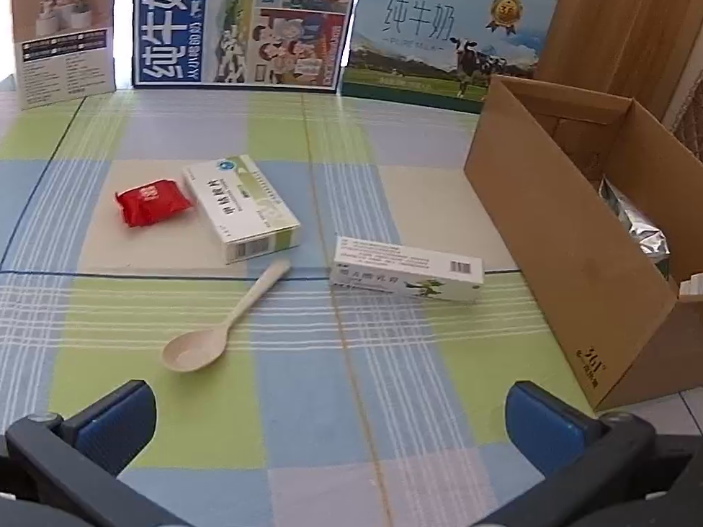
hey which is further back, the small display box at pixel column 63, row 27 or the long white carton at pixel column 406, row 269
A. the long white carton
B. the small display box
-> B.
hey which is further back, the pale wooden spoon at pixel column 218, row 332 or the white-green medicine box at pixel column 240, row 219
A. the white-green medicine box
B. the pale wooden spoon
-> A.
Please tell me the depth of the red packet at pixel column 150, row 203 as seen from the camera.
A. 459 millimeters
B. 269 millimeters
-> A.
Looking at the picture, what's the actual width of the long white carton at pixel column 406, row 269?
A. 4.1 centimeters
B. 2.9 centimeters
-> A.
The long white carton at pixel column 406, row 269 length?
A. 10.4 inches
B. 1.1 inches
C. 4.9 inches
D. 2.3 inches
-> C.
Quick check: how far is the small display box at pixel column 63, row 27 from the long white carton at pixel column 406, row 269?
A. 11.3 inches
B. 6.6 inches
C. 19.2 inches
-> C.
